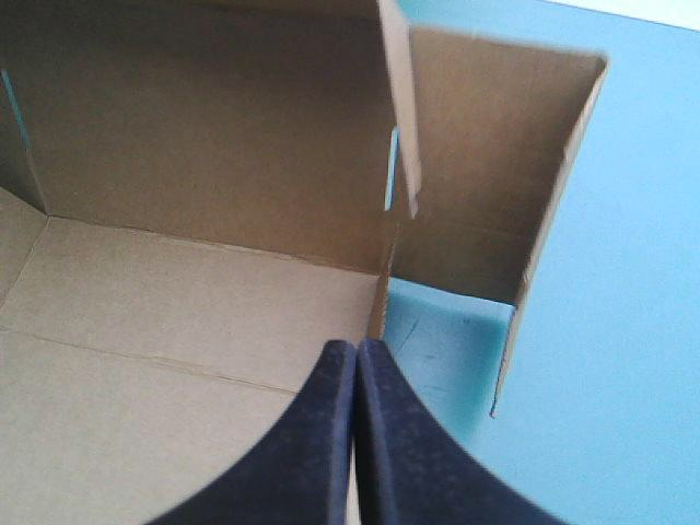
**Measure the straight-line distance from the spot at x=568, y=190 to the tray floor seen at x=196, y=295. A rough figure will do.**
Around 32 centimeters.

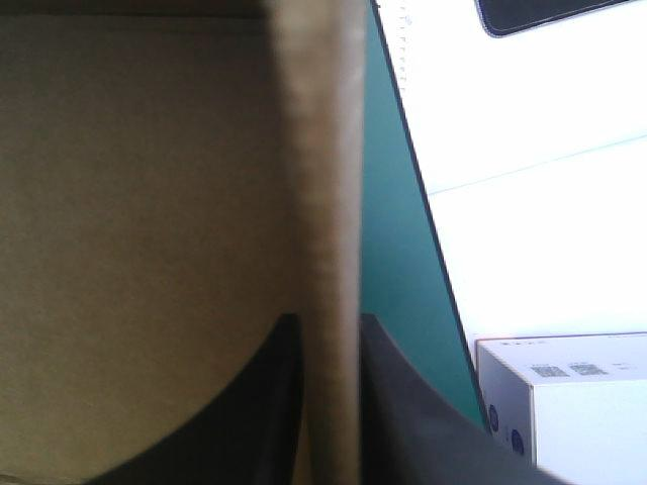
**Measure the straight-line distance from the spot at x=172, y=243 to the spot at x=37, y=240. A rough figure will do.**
Around 4 centimeters.

